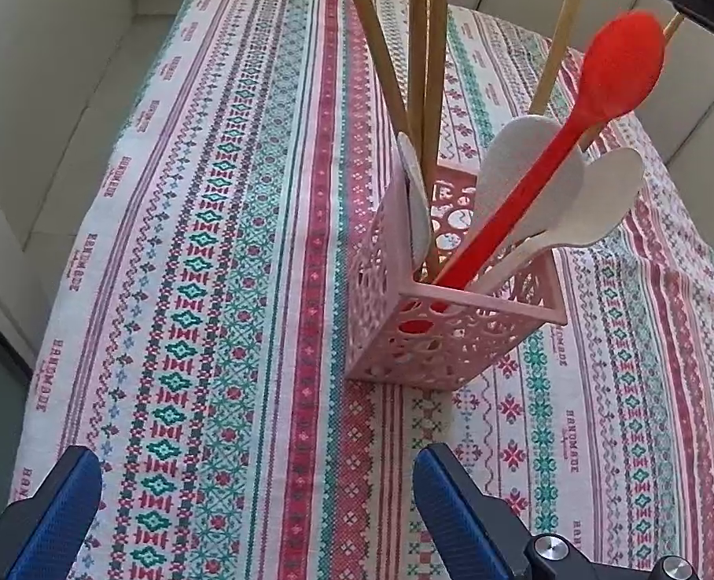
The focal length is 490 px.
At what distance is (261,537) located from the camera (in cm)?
20.4

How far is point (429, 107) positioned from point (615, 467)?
25.5 cm

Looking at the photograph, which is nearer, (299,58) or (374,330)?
(374,330)

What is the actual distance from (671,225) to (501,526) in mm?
502

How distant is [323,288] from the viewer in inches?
11.18

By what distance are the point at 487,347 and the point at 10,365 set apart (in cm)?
39.1

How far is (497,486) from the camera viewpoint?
251 millimetres

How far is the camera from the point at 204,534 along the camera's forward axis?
19.6cm

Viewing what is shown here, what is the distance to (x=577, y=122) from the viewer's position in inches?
5.86

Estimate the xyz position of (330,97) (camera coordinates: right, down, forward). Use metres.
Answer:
(-0.017, -0.164, 0.391)

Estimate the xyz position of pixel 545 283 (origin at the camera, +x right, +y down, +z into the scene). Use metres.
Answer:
(0.083, -0.004, 0.202)

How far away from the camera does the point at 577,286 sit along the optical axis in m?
0.35

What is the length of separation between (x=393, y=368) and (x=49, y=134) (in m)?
0.67

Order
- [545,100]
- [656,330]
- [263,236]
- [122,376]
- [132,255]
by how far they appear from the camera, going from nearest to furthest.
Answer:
[545,100], [122,376], [132,255], [263,236], [656,330]

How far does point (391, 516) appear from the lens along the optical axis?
0.23 m

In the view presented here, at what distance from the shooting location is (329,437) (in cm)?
23.9

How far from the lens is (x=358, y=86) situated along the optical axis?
411mm

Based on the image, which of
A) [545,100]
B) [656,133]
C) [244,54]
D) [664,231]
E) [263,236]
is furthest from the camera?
[656,133]

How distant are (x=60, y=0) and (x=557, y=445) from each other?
32.54 inches

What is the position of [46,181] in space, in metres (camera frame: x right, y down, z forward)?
(-0.466, -0.178, 0.621)

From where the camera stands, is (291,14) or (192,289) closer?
(192,289)

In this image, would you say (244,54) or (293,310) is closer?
(293,310)

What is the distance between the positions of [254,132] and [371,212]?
10.9cm
